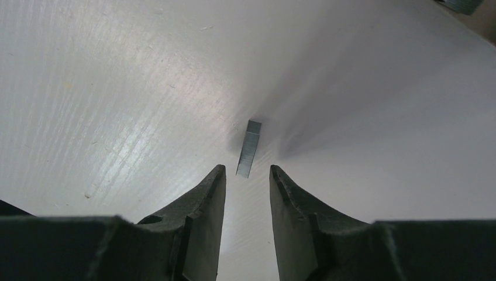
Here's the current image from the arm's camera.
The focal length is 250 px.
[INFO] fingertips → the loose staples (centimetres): 1.3
